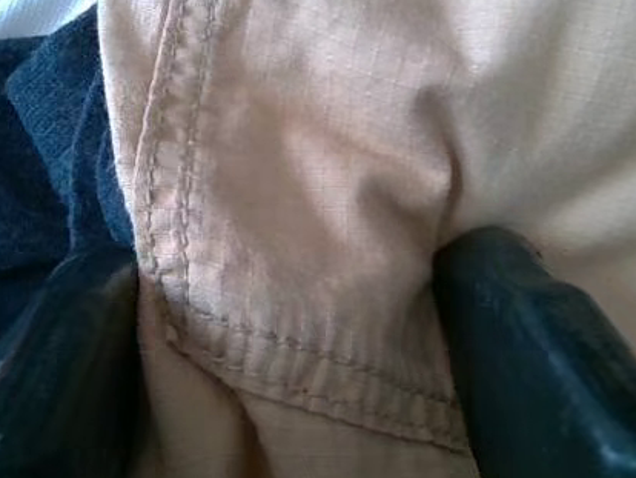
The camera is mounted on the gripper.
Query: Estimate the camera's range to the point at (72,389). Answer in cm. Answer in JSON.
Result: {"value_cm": 6.1}
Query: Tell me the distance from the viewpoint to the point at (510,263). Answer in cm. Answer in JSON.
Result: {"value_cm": 8.7}
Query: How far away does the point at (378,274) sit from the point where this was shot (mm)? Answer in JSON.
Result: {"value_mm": 86}
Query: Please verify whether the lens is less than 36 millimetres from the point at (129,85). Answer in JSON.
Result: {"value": false}
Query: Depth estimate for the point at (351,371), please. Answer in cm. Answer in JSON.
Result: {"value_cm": 8.4}
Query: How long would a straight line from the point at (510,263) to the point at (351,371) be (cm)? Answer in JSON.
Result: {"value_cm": 2.6}
